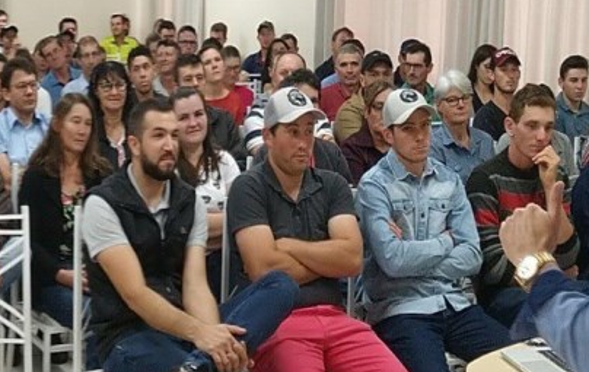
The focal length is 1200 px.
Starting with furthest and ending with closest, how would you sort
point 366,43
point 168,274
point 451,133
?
point 366,43, point 451,133, point 168,274

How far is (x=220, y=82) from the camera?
6422 mm

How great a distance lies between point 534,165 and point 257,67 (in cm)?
613

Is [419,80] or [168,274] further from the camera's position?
[419,80]

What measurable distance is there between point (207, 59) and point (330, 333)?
3.25 meters

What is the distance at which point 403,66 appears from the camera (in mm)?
7183

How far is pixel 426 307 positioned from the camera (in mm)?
3801

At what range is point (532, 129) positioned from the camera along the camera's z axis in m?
3.99

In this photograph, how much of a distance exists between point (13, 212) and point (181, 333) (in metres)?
1.26

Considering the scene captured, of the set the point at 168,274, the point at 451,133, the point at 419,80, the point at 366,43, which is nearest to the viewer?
the point at 168,274

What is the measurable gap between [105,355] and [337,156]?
1364 millimetres

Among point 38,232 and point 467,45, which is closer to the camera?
point 38,232

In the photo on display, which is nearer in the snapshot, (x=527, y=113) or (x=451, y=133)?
(x=527, y=113)

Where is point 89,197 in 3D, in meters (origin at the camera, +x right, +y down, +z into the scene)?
(-0.58, 0.03, 3.42)

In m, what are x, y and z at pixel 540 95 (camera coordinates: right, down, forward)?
(0.82, -0.30, 4.04)

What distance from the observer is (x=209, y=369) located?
3122 mm

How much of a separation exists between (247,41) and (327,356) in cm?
773

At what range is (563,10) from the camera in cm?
719

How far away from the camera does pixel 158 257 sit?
3.49 metres

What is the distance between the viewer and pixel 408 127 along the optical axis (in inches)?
153

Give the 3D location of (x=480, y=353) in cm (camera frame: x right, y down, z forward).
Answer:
(58, 52, 375)

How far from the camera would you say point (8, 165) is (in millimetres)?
4837

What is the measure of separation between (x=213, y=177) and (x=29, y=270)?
3.10ft
